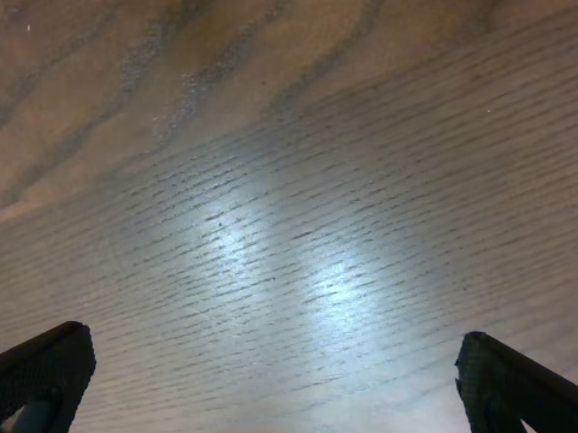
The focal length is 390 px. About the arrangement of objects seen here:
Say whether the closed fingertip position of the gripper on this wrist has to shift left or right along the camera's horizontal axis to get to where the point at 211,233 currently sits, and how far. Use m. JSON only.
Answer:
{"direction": "left", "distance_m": 0.030}

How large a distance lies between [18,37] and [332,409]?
0.233 meters

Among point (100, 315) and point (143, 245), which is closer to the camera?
point (143, 245)

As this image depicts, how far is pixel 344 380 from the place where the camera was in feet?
0.700

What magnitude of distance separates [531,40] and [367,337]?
141mm

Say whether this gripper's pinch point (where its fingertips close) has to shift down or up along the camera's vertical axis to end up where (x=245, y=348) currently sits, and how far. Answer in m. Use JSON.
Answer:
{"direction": "down", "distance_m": 0.035}

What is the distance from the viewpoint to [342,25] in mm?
130

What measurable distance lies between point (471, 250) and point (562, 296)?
0.051 meters

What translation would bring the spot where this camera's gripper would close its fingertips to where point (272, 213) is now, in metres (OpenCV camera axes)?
(-0.003, -0.036, 0.071)

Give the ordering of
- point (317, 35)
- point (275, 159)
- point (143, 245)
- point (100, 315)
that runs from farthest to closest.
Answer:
point (100, 315) → point (143, 245) → point (275, 159) → point (317, 35)

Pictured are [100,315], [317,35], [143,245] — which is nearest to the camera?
[317,35]

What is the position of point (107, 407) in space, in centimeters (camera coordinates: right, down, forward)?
(-11.3, 11.9, 23.7)

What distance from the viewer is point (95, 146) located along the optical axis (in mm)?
154

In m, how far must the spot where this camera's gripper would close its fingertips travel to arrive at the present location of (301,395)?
0.143

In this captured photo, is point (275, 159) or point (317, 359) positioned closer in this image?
point (275, 159)

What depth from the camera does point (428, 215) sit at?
0.532ft

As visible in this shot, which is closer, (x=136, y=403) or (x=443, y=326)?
(x=443, y=326)

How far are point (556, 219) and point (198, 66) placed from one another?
5.98 inches

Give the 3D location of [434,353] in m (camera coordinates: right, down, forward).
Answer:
(0.073, 0.069, 0.200)

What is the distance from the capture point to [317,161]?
15.3 centimetres

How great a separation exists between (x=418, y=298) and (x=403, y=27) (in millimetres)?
116

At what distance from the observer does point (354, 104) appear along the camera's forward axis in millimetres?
142

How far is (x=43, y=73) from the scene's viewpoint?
0.464 feet

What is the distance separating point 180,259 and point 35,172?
0.235 ft

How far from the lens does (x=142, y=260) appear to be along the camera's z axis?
0.181 meters

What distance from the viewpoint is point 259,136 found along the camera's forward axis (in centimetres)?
15.0

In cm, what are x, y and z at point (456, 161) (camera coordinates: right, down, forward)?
(6.4, -2.1, 15.0)
